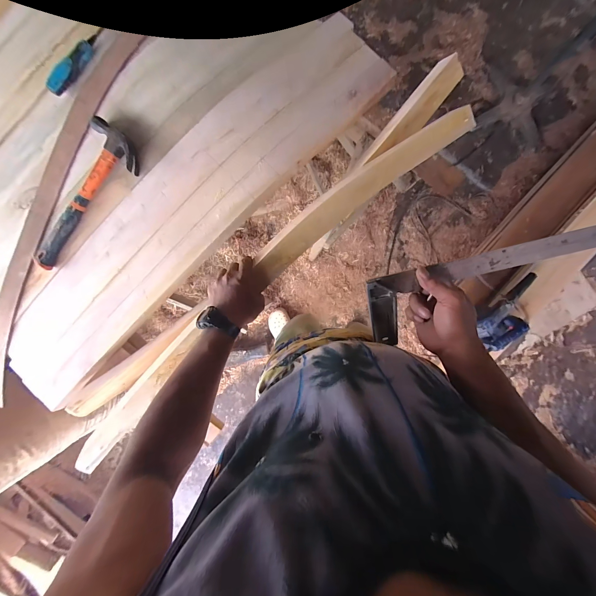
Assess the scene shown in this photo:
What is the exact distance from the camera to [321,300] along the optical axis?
1.482 meters

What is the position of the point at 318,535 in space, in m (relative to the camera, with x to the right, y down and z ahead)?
(0.011, 0.132, 0.150)

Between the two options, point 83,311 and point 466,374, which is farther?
point 83,311

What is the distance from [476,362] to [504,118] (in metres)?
1.871

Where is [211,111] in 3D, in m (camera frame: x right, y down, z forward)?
(-0.181, -0.390, 0.565)

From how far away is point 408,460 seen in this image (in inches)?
8.47

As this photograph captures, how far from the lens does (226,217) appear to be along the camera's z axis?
1.837ft

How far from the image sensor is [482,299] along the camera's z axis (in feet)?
4.101

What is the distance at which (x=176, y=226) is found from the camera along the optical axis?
0.562m

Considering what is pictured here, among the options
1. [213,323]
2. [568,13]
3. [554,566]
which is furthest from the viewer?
[568,13]

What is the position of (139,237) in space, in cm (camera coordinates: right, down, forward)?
(-33.2, -12.7, 56.7)

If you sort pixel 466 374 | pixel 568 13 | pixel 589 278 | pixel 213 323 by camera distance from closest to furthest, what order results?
pixel 466 374 → pixel 213 323 → pixel 589 278 → pixel 568 13

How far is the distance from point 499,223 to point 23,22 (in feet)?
6.282

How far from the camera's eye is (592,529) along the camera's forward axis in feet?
0.562

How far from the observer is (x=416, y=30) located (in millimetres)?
1583

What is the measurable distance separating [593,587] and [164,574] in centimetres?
23.0

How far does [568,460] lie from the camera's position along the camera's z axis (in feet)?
1.029

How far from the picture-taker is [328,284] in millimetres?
1505

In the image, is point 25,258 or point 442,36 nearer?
point 25,258

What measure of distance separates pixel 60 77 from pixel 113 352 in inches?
23.47

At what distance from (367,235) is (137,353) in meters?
1.243

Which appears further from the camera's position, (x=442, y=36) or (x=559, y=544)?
(x=442, y=36)

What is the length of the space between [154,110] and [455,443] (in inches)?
29.83
